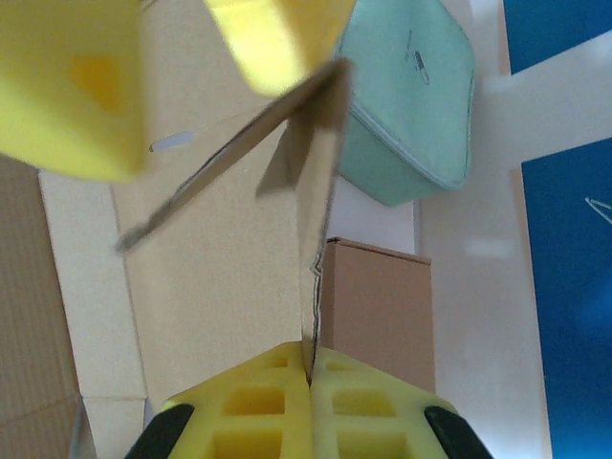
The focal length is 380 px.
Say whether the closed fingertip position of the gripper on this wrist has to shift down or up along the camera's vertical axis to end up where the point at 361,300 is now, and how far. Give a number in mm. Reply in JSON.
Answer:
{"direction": "down", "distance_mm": 33}

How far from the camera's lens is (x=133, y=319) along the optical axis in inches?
8.78

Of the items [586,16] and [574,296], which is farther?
[586,16]

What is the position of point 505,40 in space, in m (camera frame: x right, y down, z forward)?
(0.275, -0.258, 0.508)

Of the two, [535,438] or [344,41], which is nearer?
[344,41]

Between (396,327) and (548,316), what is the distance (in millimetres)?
178

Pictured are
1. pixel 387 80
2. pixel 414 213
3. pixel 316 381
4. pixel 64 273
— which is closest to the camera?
pixel 316 381

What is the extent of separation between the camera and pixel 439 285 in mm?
515

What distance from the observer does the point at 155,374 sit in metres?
0.218

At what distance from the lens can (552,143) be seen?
17.25 inches

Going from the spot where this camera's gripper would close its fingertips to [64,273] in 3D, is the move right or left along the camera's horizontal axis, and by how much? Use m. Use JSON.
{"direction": "left", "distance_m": 0.155}

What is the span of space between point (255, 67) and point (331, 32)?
18 mm

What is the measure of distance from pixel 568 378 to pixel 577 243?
0.463 feet

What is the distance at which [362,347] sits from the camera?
344 mm

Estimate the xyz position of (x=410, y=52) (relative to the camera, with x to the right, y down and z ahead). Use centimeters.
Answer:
(11.8, -19.6, 41.2)

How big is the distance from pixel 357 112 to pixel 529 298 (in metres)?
0.292

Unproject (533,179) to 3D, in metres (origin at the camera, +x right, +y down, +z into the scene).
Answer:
(0.274, -0.060, 0.447)

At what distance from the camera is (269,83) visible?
0.273 ft

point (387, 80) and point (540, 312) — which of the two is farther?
point (540, 312)

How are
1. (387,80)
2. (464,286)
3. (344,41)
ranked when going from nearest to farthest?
(344,41)
(387,80)
(464,286)

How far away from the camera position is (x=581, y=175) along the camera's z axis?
0.408 metres

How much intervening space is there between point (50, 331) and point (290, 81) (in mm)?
243

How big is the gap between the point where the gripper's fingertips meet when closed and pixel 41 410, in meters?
0.226

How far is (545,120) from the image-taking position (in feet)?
1.473

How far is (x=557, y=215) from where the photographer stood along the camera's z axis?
0.420 meters

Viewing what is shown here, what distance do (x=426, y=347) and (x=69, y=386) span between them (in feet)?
1.069

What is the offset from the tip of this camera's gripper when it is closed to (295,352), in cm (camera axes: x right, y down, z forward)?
(-0.3, -0.5, -0.8)
